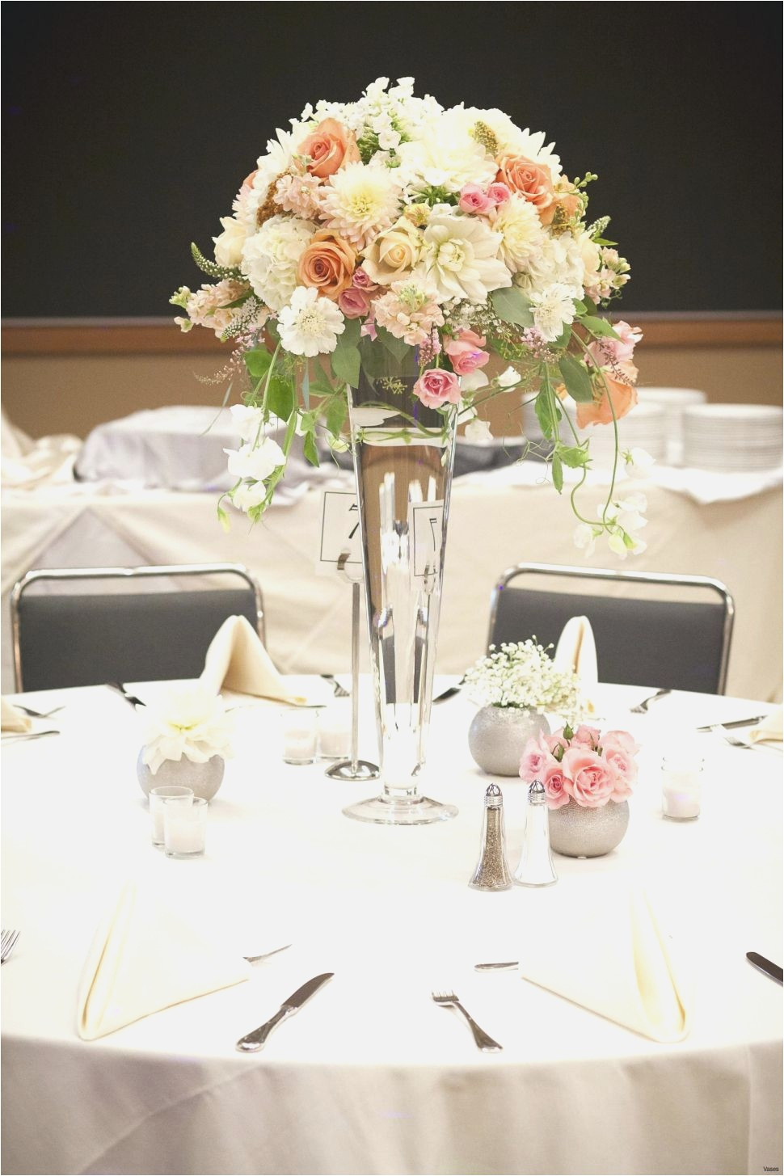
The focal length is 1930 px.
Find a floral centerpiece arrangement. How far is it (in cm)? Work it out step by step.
Pixel: (415, 286)
Edge pixels: (193, 247), (637, 339)
Size in the image = sqrt((637 - 193)^2 + (339 - 247)^2) = 453 px
Real size ≈ 49.9 cm
Depth = focal length * real size / size in the image = 1930 * 49.9 / 453 = 212.6 cm
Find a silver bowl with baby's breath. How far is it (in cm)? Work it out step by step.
Pixel: (515, 702)
Edge pixels: (482, 769), (543, 647)
Size in the image = sqrt((543 - 482)^2 + (769 - 647)^2) = 136 px
Real size ≈ 17.3 cm
Depth = focal length * real size / size in the image = 1930 * 17.3 / 136 = 245.5 cm
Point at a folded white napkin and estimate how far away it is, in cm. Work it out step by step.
Pixel: (148, 964)
Edge pixels: (79, 994), (209, 937)
Size in the image = sqrt((209 - 79)^2 + (994 - 937)^2) = 142 px
Real size ≈ 13.4 cm
Depth = focal length * real size / size in the image = 1930 * 13.4 / 142 = 182.1 cm
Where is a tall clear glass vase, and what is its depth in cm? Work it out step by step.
Pixel: (400, 575)
Edge pixels: (400, 364), (403, 822)
Size in the image = sqrt((403 - 400)^2 + (822 - 364)^2) = 458 px
Real size ≈ 53.4 cm
Depth = focal length * real size / size in the image = 1930 * 53.4 / 458 = 225.0 cm
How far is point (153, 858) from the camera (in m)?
2.16
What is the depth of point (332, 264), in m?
2.07
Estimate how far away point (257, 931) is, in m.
1.96
